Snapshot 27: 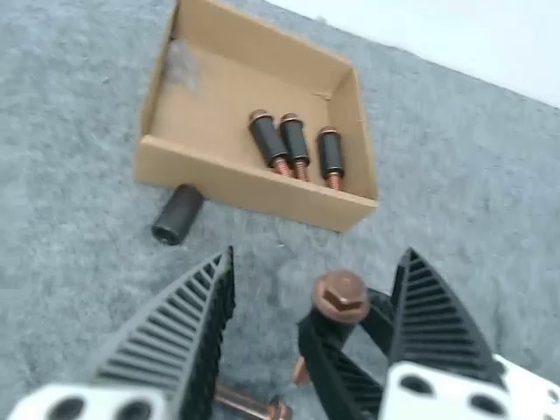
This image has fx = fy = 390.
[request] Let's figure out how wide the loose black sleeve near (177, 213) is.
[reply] 0.02 m.
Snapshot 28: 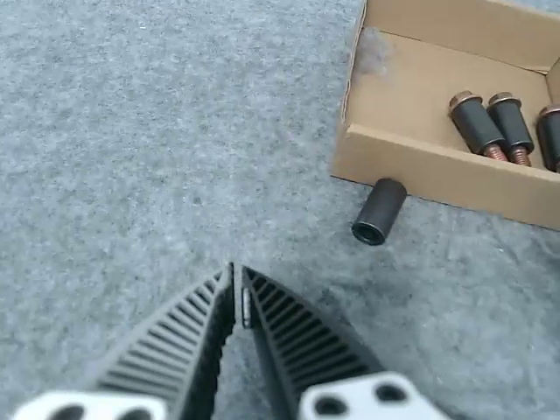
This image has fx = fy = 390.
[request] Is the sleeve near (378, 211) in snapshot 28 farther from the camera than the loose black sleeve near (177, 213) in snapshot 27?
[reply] No.
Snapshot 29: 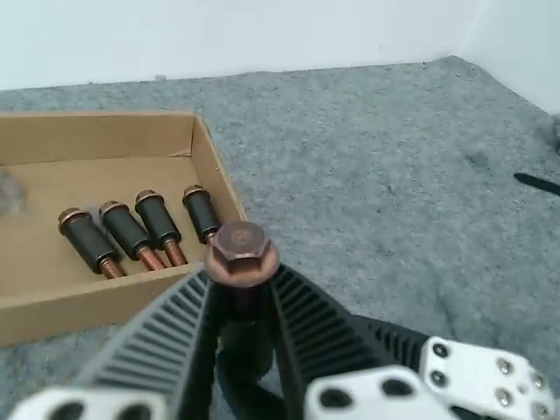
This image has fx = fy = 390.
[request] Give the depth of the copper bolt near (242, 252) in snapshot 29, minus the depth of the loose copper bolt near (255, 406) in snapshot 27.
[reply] -0.08 m.
